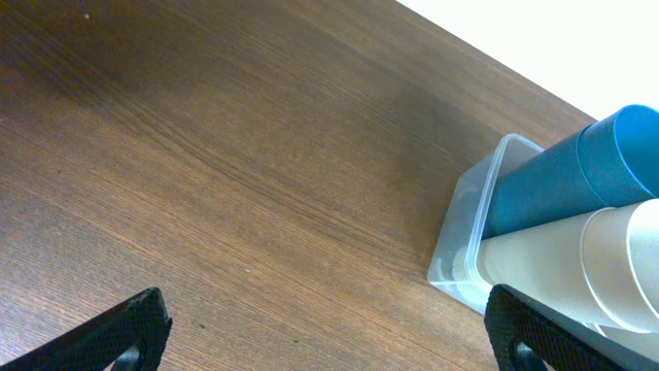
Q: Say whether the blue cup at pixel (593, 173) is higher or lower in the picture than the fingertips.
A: higher
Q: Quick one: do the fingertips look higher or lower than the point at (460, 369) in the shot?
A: higher
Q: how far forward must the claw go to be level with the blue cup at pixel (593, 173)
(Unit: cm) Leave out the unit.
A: 17.4
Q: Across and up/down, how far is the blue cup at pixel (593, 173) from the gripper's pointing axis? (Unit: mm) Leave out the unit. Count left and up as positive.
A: -214, -37
